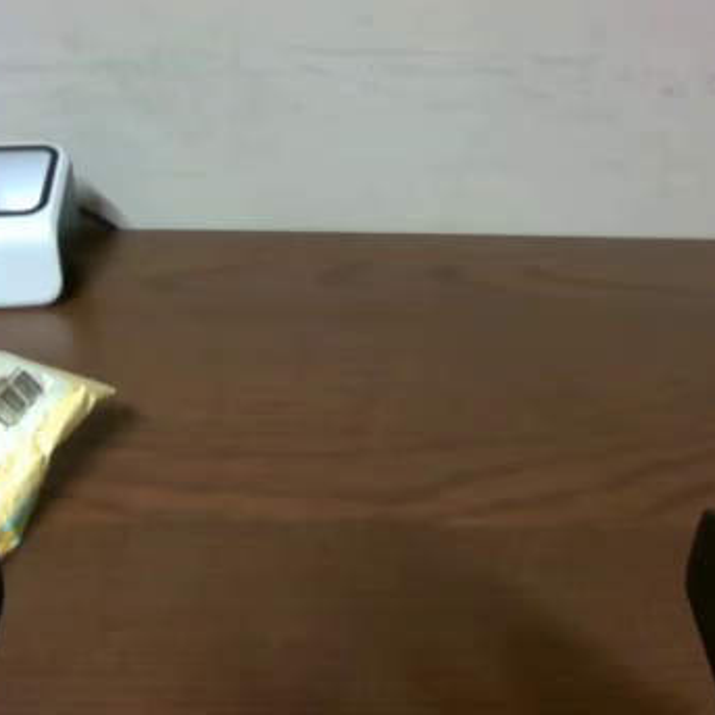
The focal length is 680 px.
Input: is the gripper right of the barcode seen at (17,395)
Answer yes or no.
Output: Yes.
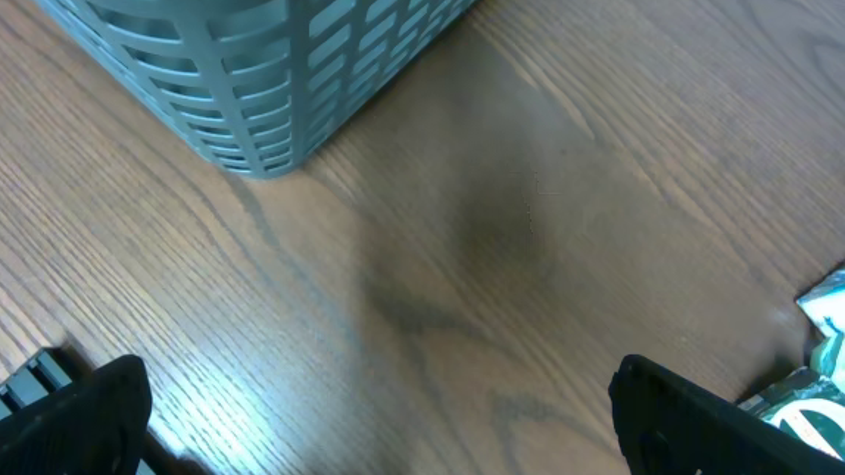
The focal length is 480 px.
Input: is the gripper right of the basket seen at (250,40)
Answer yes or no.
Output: Yes.
